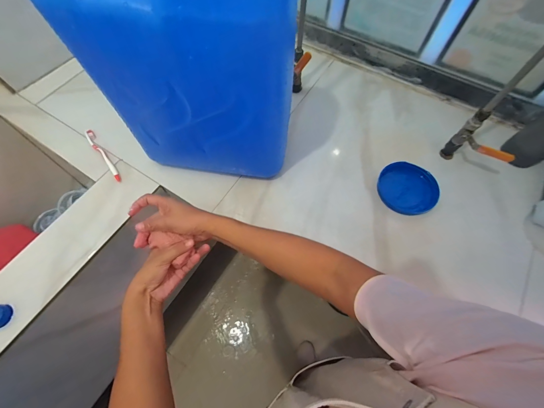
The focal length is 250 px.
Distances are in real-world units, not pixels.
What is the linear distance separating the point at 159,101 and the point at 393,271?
51.4 centimetres

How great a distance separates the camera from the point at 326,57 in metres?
0.753

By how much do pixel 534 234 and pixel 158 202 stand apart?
2.544 feet

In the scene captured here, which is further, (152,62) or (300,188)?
(300,188)

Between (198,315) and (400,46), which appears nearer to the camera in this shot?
(400,46)

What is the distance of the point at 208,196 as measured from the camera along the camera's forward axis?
0.573 meters

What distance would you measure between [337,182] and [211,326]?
3.475ft

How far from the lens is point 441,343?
214mm

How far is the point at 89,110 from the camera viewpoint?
698mm

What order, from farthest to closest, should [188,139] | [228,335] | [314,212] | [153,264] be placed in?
[228,335] → [314,212] → [188,139] → [153,264]

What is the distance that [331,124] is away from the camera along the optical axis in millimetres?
654

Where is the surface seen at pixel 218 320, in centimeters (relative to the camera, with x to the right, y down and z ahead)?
(-26.6, 58.4, 126.9)

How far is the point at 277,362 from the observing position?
120.7 centimetres

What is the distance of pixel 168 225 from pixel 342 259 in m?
0.268

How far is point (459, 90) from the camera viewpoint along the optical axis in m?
0.660

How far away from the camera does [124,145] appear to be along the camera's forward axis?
0.631 meters

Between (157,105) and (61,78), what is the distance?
0.580m

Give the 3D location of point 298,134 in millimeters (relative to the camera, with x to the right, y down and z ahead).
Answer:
(68, -179, 650)

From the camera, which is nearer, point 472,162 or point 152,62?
point 152,62

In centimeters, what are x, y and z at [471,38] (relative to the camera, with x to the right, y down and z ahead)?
(45.3, -37.6, 57.6)

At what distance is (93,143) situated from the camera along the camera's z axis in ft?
2.052

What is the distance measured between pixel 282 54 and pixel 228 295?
121.0 cm

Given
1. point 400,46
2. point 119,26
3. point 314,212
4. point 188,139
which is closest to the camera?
point 119,26
